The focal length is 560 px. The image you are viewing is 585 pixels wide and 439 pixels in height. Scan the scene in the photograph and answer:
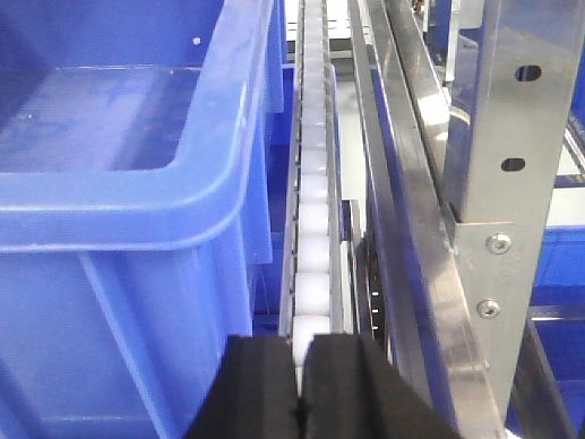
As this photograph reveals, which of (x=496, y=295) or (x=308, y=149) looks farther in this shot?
(x=308, y=149)

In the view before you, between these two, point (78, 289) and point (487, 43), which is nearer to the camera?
point (78, 289)

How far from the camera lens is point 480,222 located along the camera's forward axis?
315 millimetres

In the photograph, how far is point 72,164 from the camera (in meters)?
0.465

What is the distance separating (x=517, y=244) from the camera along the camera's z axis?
32.1 cm

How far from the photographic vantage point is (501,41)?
0.860 feet

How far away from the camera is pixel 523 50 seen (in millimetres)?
264

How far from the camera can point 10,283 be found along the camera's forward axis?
0.613 feet

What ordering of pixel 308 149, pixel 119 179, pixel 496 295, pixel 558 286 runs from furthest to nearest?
pixel 558 286
pixel 308 149
pixel 496 295
pixel 119 179

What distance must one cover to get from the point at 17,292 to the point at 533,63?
0.240 metres

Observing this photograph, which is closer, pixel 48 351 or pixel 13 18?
pixel 48 351

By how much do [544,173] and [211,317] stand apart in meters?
0.195

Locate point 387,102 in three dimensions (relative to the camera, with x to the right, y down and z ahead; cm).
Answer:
(8.3, -10.2, 49.0)

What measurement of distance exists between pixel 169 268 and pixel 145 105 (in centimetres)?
38.9

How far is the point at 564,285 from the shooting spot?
3.543 feet

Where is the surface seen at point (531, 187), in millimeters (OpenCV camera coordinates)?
(128, -17, 301)

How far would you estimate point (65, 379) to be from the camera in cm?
22.3

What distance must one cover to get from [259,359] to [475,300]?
10.65 inches

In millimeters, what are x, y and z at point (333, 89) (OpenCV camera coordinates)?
(41, -132, 571)

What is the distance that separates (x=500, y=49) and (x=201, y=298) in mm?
181

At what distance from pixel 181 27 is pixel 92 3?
0.291 feet

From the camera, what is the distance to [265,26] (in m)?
0.257

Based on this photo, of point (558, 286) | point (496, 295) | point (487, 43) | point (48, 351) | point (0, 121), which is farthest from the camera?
point (558, 286)
